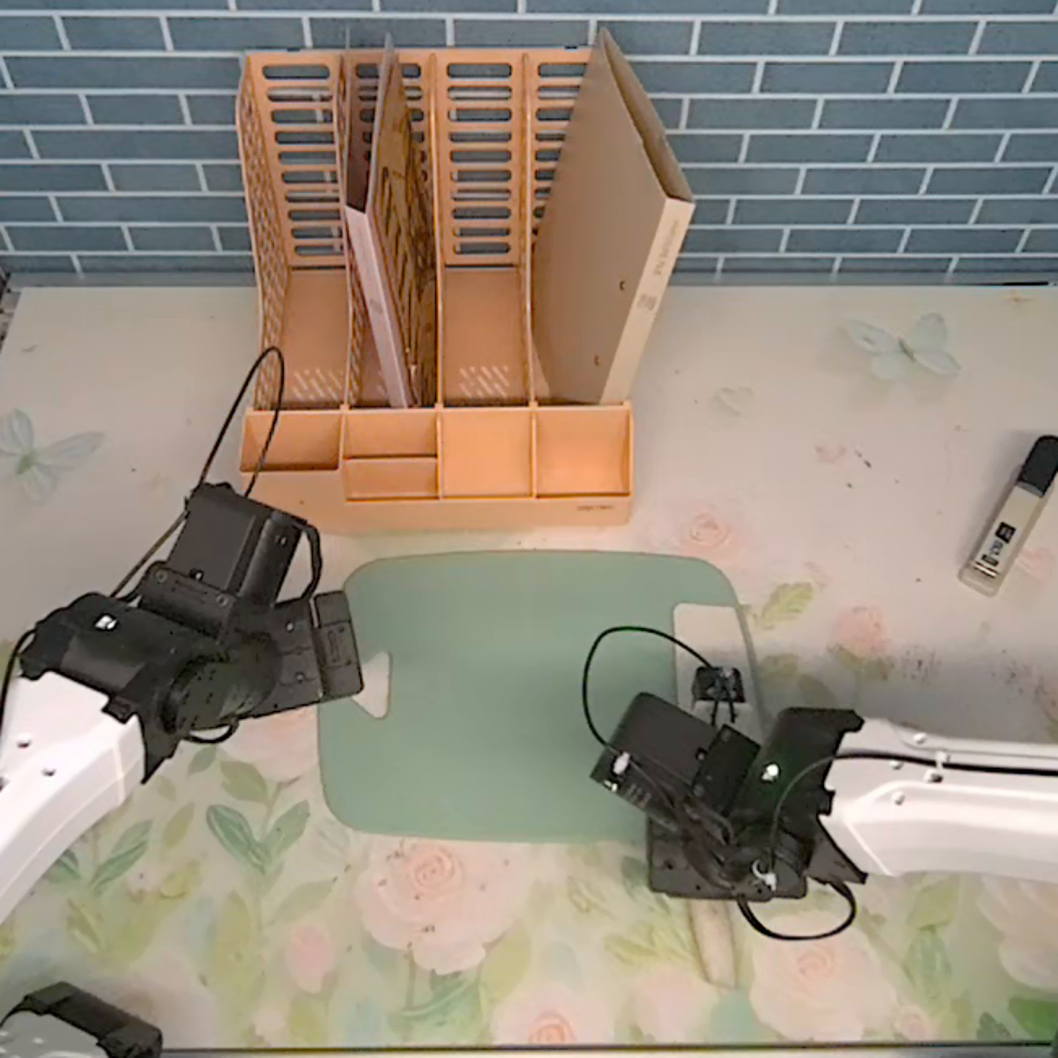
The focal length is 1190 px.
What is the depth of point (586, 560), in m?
1.023
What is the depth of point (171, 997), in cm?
80.5
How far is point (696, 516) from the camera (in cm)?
105.4
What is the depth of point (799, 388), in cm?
115.2
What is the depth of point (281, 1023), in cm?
79.6
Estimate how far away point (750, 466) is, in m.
1.098
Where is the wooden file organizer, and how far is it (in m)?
(396, 297), 0.952 m
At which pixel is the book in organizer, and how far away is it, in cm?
(388, 240), 91.1 cm
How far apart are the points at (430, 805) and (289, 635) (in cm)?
23.3
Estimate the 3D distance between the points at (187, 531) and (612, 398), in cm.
46.3
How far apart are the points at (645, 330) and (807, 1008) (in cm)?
49.7
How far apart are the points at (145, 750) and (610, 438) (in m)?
0.553
